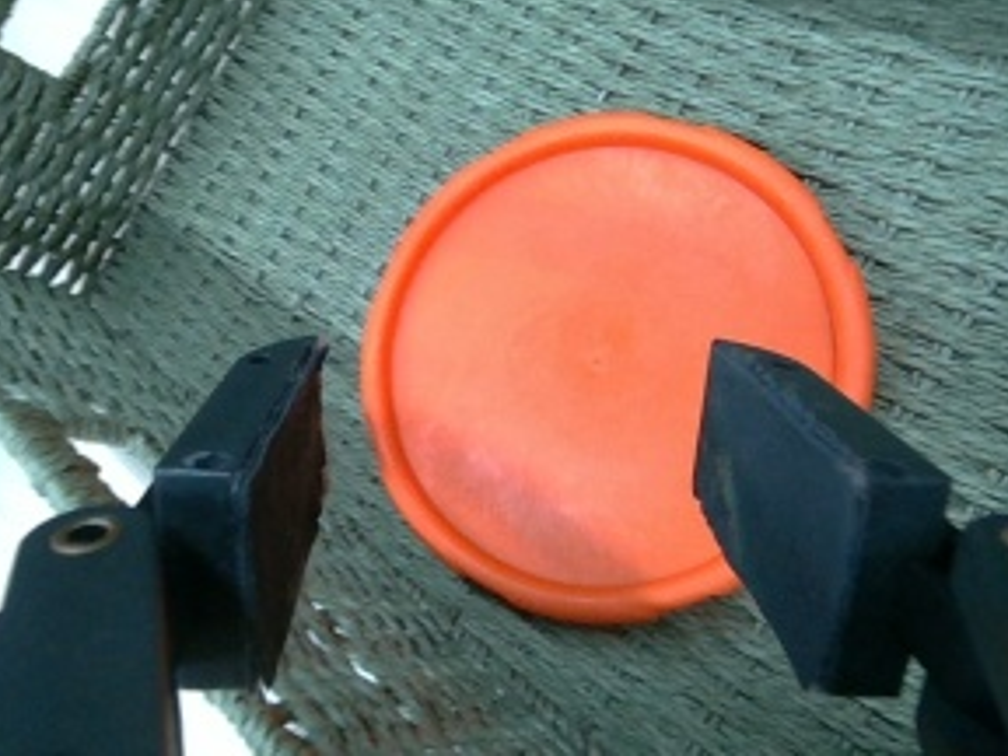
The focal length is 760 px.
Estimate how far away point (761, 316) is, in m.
0.208
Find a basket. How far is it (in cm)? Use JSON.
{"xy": [113, 222], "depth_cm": 35.5}
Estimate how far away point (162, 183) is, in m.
0.361
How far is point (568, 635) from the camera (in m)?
0.225
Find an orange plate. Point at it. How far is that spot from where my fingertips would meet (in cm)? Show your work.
Where the fingertips would meet: at (496, 394), depth ≈ 11.2 cm
Orange plate: at (624, 239), depth ≈ 23.0 cm
Ahead = object depth − fingertip depth = 23.0 − 11.2 = 11.8 cm
Right of the fingertips ≈ 4.8 cm
Down from the fingertips ≈ -3.8 cm
Distance = √(ahead² + right² + down²) = √(11.8² + 4.8² + (-3.8)²) = 13.3 cm
